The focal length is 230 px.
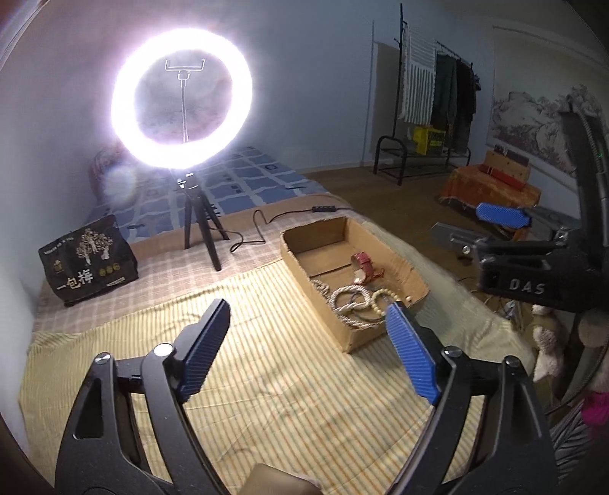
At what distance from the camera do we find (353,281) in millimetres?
430

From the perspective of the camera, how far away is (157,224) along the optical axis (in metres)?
0.621

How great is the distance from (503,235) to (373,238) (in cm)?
142.5

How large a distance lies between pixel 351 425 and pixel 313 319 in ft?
0.600

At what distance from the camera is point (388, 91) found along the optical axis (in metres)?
1.892

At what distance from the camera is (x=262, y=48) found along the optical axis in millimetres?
1242

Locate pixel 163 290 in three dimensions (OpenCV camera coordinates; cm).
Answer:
(-28.1, 9.9, 39.6)

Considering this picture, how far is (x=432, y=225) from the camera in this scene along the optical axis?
131.0cm

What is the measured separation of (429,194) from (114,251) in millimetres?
1979

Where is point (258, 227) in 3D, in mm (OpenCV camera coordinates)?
(-120, -33, 593)

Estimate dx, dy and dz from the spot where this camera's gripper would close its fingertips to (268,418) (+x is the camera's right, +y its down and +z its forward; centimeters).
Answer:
(-4.6, 18.6, 9.7)

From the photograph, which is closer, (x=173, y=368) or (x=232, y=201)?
(x=173, y=368)

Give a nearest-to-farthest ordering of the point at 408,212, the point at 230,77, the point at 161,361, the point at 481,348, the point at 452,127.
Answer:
the point at 161,361 < the point at 481,348 < the point at 230,77 < the point at 408,212 < the point at 452,127

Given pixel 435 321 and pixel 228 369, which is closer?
pixel 228 369

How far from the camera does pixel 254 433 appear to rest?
0.209 m

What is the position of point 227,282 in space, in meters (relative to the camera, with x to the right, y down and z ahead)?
(-0.146, 0.078, 0.418)

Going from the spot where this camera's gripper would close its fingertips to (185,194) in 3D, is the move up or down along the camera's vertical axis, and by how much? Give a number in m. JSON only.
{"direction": "up", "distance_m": 0.126}

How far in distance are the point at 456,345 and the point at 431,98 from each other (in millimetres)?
2228

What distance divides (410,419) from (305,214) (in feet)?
1.802

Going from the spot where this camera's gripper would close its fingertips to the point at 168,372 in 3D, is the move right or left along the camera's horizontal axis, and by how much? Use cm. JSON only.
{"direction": "left", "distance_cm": 4.7}

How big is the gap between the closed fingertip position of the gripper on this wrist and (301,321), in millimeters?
247

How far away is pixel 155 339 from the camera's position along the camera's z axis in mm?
303

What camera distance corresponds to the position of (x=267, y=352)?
310mm

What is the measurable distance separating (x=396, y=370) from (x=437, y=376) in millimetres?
275

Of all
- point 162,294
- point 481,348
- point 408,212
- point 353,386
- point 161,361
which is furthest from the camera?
point 408,212

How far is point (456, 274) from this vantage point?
3.027 ft

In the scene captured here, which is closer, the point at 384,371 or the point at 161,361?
the point at 161,361
